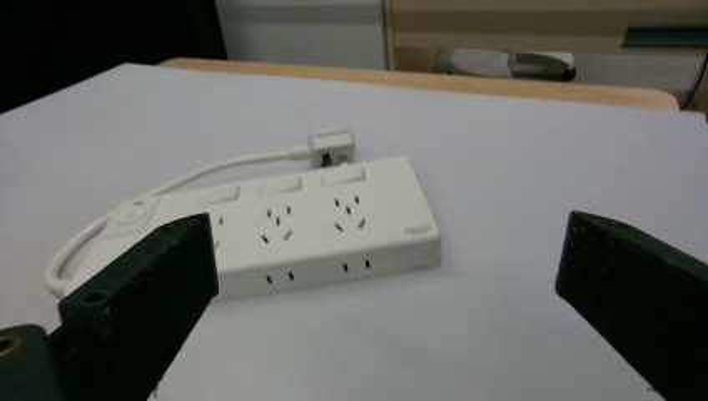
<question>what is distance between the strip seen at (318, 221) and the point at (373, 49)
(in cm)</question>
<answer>142.2cm</answer>
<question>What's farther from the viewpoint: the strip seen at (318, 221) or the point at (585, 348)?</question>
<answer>the strip seen at (318, 221)</answer>
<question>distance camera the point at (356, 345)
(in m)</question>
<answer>0.181m</answer>
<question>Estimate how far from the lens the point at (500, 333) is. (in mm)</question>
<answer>177mm</answer>
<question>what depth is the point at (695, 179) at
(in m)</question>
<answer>0.247m</answer>
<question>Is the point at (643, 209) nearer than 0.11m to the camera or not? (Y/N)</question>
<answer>N</answer>
